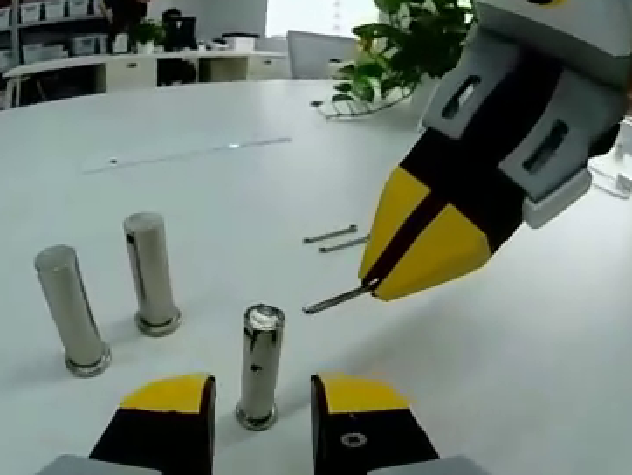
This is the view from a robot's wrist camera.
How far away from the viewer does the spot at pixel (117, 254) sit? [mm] Relative to the camera, the spot at pixel (117, 254) sits at a depth of 237 millimeters.
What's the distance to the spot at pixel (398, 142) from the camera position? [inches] The distance between the lens and the spot at pixel (398, 142) is 23.4 inches.
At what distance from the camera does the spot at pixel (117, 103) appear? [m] Measured from the camera, the spot at pixel (117, 103) is 0.685 meters away.
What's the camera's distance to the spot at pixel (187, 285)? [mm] Along the camera's viewing axis, the spot at pixel (187, 285) is 221 millimeters out.
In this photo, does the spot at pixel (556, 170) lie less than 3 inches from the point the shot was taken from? No.
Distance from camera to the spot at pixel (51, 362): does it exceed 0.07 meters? Yes.
